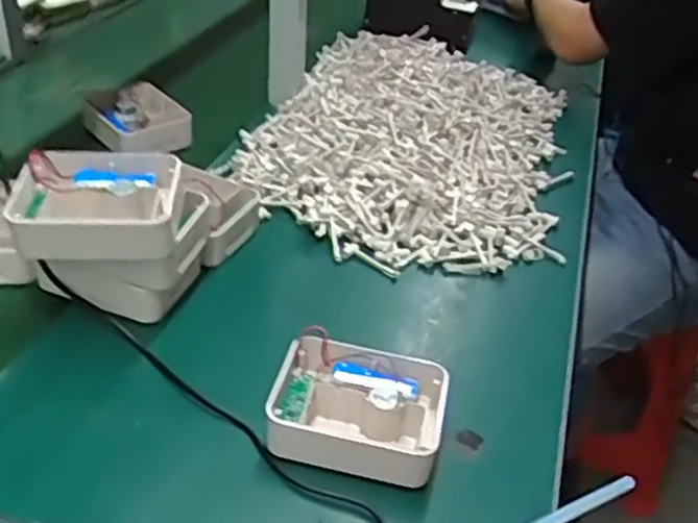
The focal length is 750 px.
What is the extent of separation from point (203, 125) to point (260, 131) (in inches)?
6.70

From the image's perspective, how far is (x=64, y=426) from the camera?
1.861ft

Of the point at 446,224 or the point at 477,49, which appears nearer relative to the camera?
the point at 446,224

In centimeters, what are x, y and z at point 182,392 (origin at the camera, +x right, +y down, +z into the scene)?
(-13.5, 10.6, 60.4)

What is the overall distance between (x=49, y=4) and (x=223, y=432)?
37.06 inches

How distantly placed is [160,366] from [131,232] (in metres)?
0.120

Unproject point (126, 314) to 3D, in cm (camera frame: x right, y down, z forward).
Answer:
(-19.8, 4.7, 66.4)

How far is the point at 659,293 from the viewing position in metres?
1.046

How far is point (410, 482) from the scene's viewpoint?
0.540 metres

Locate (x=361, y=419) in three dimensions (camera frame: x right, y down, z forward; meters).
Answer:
(0.010, 0.122, 0.576)

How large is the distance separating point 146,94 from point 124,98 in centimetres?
3.1

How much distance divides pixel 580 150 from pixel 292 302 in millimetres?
536

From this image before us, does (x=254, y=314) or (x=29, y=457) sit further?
(x=254, y=314)

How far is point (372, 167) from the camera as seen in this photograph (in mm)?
867

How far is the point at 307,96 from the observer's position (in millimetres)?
1009

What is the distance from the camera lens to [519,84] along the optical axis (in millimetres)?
1133

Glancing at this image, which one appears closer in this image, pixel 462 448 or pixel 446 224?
pixel 462 448

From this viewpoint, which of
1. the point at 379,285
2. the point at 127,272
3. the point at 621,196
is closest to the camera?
the point at 127,272

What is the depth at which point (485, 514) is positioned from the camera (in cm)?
58.6

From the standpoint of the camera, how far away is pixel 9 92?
1178 mm

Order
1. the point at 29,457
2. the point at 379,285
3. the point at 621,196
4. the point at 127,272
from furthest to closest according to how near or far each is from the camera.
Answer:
the point at 621,196 → the point at 379,285 → the point at 127,272 → the point at 29,457

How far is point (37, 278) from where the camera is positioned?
686 mm

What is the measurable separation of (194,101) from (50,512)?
0.697m
